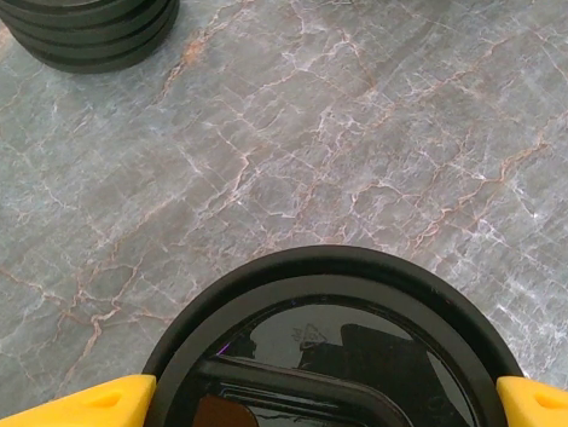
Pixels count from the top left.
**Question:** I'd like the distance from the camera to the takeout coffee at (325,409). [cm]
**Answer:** The depth is 9.0 cm.

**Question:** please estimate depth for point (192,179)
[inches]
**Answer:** Roughly 9.7 in.

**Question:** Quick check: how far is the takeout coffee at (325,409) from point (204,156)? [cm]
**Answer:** 17.9 cm or so.

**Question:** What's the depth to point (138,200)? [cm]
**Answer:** About 24.5 cm.

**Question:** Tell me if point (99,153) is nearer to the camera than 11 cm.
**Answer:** No

